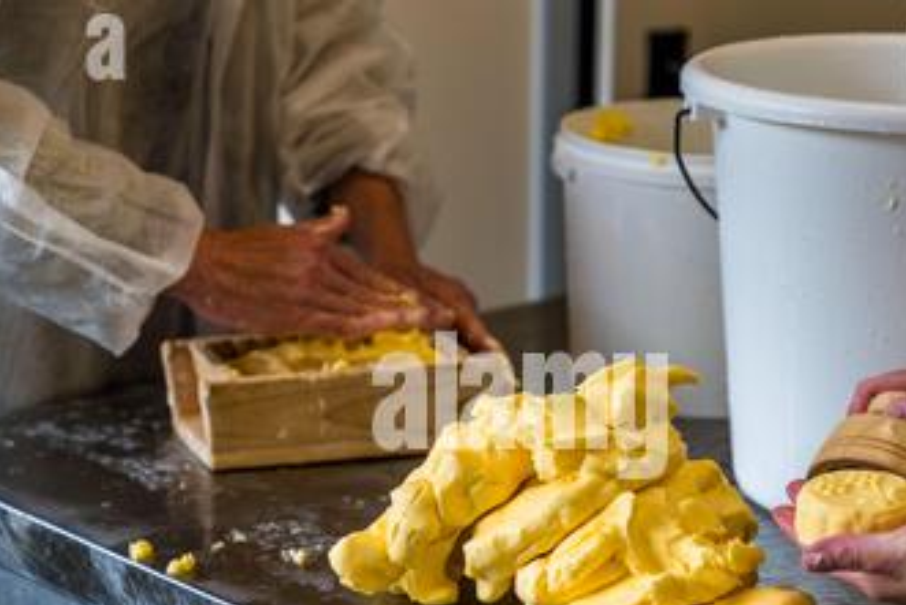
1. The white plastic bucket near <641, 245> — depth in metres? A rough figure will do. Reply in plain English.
The white plastic bucket near <641, 245> sits about 2.6 m away.
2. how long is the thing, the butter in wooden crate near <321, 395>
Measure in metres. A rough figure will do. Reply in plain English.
It's about 0.3 m long.
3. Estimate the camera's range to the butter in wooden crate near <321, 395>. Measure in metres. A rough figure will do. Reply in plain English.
Close to 2.4 m.
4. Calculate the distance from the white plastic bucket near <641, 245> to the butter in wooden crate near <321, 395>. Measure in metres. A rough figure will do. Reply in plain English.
Close to 0.3 m.
